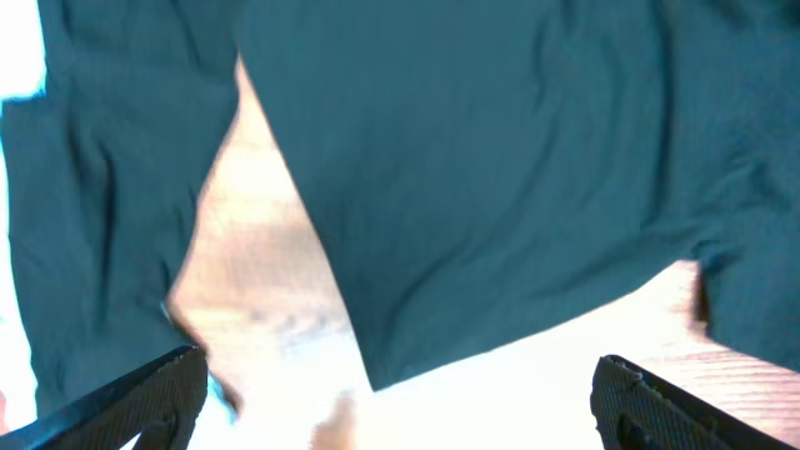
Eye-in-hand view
**need to line the fingers up with the black garment @ (x=540, y=145), which way, left or right? Reply in plain English.**
Horizontally, the black garment @ (x=540, y=145) is offset from the gripper to the right.

**depth of the black garment @ (x=540, y=145)
In centimeters, please. No need to be exact. Reply in plain English.**
In this image, the depth of the black garment @ (x=540, y=145) is roughly 40 cm.

